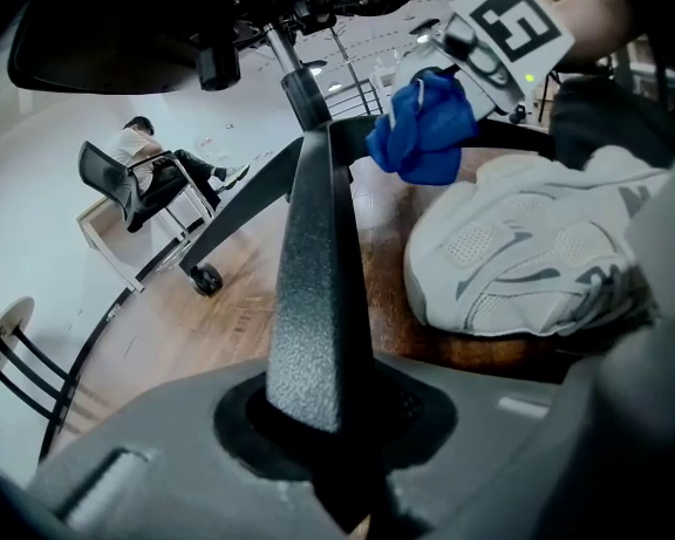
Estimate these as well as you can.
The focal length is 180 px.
- Tell me the distance from the camera to the cloth near (427,123). Give it in cm.
- Close to 11.0 centimeters.
- Between the cloth near (427,123) and point (465,370), how far is it? Give it in cm.
- My estimate is 19.2 centimeters.
- How far from the camera would you say point (465,370) is? Give it in cm.
- About 10.1 centimeters.
- Depth estimate for point (424,176), please. Give it in cm.
- Roughly 14.4 centimeters.
- Distance of point (414,206) from the lens? Give it in cm.
- That's 27.6 centimeters.
